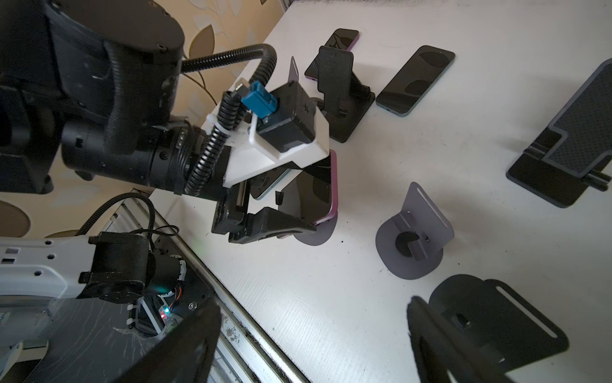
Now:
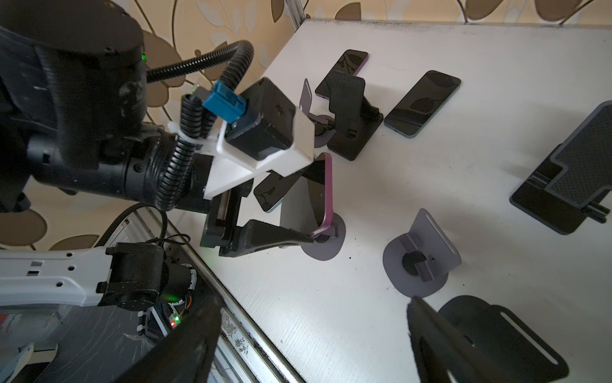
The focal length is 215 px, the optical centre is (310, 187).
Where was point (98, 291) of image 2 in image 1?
[80, 281]
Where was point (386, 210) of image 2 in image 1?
[378, 191]
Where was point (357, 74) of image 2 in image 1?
[345, 50]
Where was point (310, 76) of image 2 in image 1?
[297, 54]
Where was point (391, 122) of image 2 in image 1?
[383, 101]
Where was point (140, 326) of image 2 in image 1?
[129, 320]
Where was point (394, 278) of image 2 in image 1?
[387, 260]
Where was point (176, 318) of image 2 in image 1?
[166, 310]
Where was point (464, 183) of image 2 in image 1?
[459, 160]
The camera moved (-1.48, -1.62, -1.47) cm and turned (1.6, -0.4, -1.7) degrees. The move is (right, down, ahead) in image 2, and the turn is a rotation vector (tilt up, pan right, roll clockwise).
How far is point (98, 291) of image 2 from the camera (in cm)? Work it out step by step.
Same point in image 1: (80, 281)
Lens distortion: small, but non-square pixels can throw off triangulation
Estimated depth ≈ 29.1 cm
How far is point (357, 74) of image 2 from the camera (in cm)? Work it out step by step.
Same point in image 1: (345, 50)
Lens distortion: small, but non-square pixels can throw off triangulation
Estimated depth ≈ 52.2 cm
